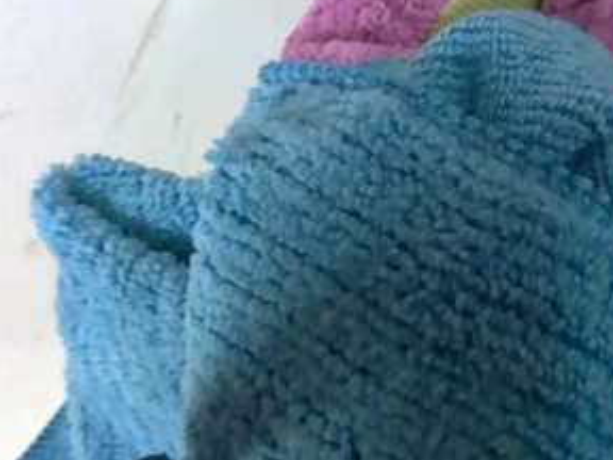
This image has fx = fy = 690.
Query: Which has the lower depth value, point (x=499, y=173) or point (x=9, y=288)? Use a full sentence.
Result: Of point (x=499, y=173) and point (x=9, y=288), the lower depth value goes to point (x=499, y=173).
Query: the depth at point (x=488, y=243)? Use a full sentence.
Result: From the viewpoint of this photo, point (x=488, y=243) is 85 mm away.
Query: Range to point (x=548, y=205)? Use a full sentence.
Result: Point (x=548, y=205) lies at roughly 85 mm from the camera.
